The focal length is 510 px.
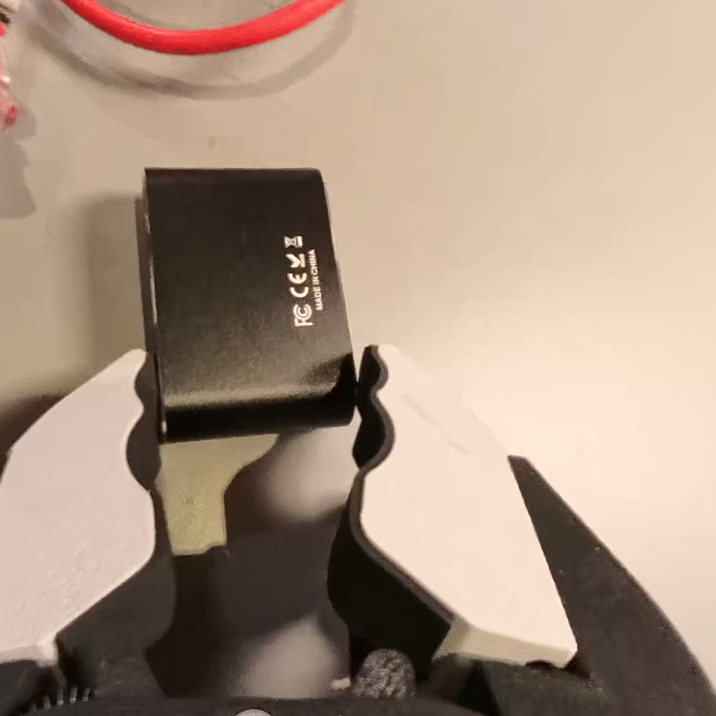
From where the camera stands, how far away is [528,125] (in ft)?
0.695

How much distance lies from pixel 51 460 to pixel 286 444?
0.244ft

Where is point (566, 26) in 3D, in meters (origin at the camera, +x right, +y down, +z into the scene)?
(0.078, -0.130, 0.232)

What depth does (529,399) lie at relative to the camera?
18.0cm

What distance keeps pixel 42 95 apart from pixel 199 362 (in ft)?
0.344

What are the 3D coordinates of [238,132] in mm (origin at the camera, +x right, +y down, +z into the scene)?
(-41, -74, 169)

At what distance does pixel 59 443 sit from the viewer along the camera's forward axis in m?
0.084

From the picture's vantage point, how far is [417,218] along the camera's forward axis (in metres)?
0.184

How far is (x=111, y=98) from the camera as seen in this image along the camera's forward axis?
157 mm

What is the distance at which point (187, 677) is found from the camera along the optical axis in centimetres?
12.1

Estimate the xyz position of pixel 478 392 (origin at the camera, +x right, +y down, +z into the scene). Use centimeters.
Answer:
(3.6, 1.2, 17.4)

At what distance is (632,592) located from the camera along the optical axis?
0.074m

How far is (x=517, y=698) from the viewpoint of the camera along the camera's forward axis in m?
0.059

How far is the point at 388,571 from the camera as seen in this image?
0.231ft

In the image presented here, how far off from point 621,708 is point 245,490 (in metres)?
0.099
